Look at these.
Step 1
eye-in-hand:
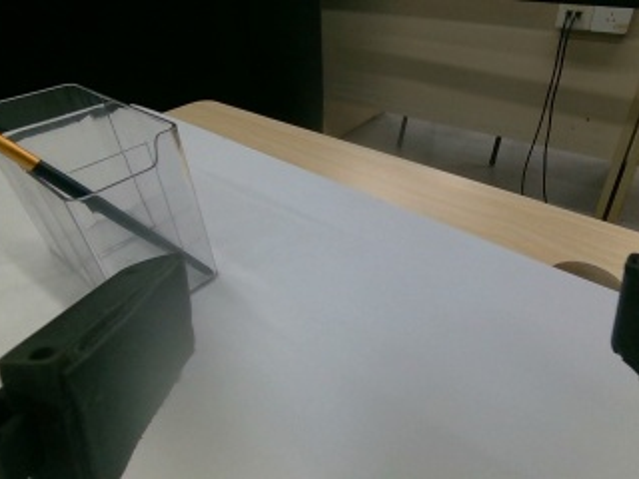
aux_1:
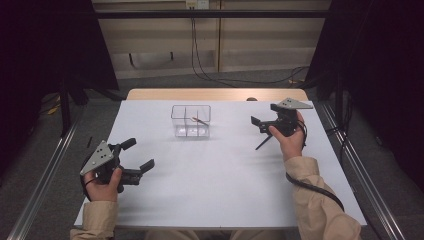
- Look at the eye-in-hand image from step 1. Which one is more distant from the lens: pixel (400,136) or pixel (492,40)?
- Pixel (400,136)
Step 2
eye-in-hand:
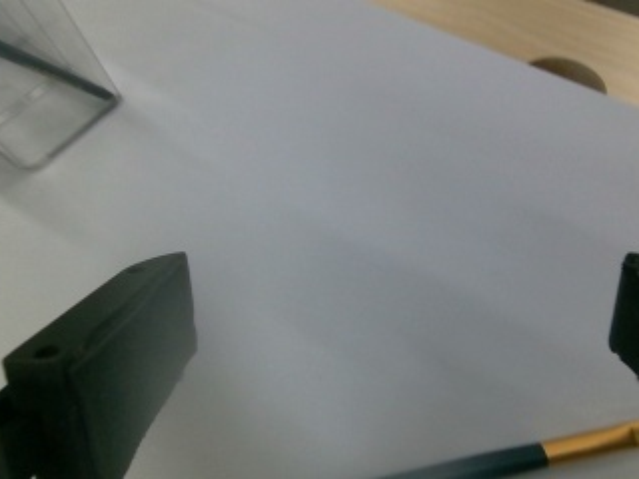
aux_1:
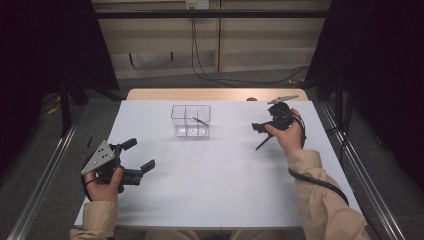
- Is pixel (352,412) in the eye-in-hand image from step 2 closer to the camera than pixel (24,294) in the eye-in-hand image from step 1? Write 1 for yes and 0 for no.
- 1
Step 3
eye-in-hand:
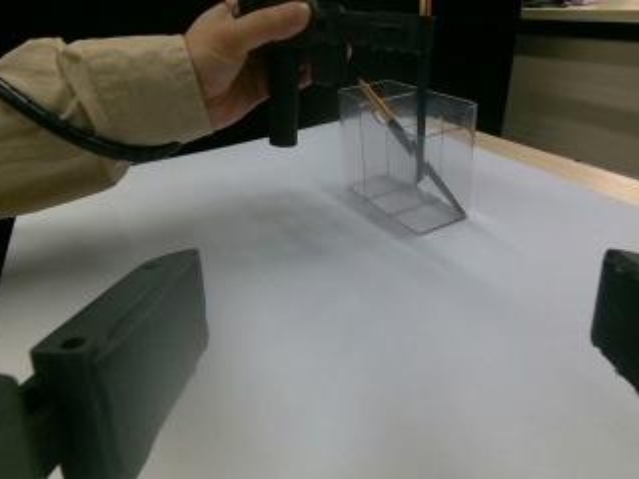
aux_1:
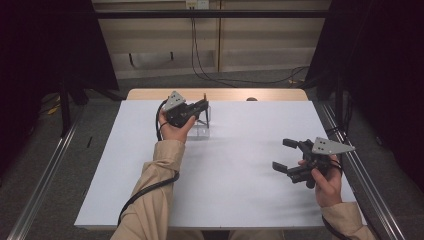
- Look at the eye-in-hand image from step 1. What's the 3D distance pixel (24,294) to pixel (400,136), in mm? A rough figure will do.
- Roughly 1811 mm
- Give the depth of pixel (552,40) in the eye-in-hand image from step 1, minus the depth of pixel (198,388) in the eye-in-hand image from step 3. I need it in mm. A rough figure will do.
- 857 mm
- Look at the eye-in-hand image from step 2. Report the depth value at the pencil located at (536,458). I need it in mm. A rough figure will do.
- Roughly 128 mm
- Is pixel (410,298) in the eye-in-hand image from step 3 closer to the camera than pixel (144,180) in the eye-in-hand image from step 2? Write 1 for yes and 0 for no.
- 0
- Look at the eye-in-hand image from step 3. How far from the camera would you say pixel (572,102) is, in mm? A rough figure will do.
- Roughly 1400 mm
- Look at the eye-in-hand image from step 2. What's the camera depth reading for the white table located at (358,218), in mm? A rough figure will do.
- Roughly 181 mm
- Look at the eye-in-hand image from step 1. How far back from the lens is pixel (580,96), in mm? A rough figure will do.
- Roughly 1138 mm
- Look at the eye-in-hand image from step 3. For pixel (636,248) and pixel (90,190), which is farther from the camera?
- Pixel (90,190)
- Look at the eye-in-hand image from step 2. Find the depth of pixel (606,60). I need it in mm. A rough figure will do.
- Roughly 238 mm
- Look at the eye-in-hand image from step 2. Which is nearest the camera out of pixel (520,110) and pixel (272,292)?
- Pixel (272,292)
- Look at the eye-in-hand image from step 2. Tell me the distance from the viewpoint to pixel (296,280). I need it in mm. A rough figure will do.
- Roughly 171 mm
